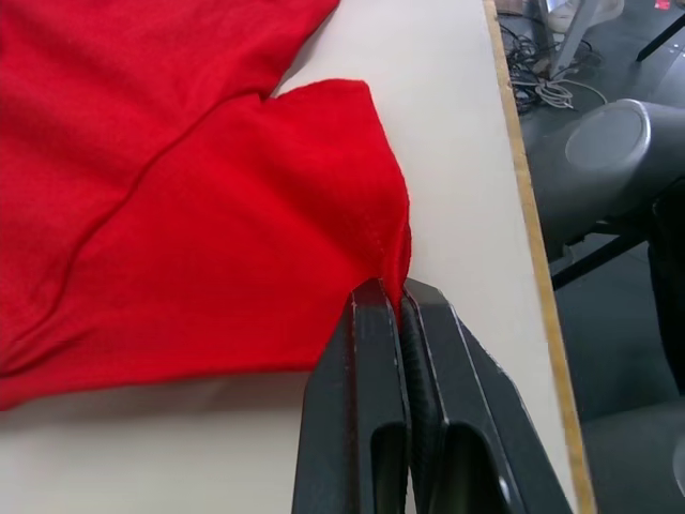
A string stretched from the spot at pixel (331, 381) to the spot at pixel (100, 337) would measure 0.08m.
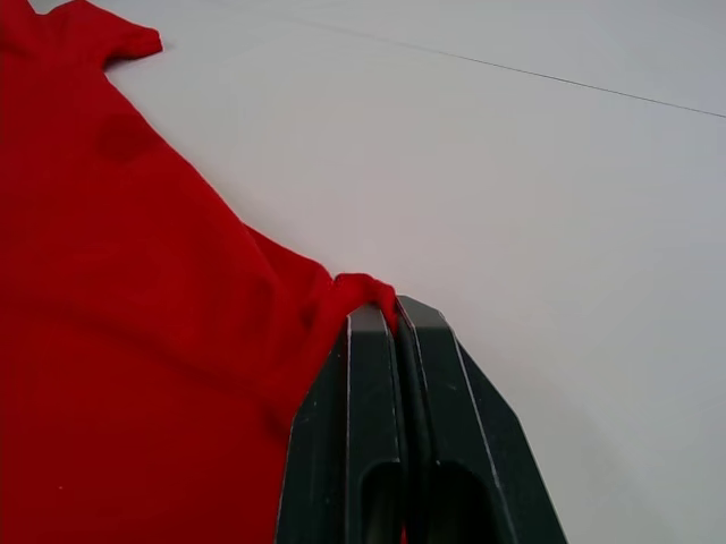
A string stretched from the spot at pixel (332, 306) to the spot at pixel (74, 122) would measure 0.18m.
